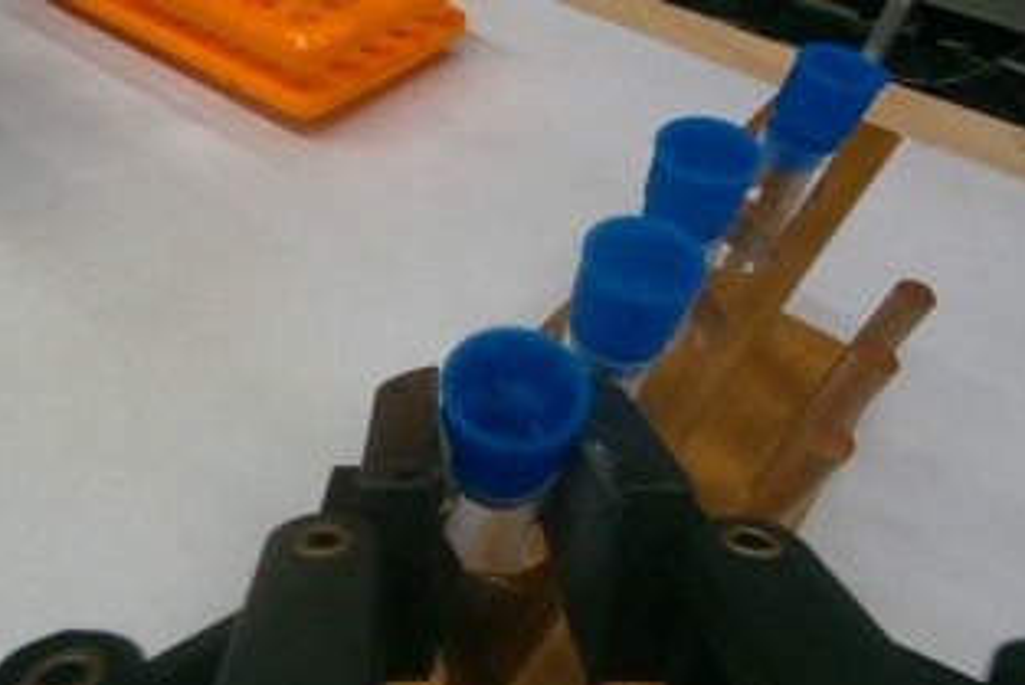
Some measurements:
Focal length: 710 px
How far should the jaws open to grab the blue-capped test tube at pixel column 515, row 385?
14 mm
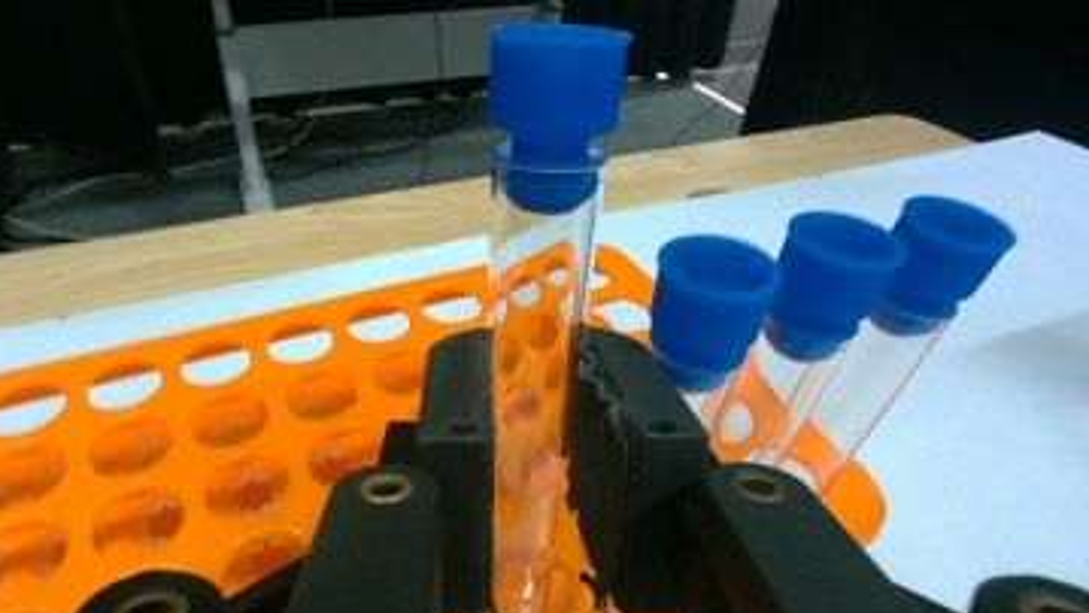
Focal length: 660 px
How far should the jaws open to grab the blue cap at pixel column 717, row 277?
15 mm
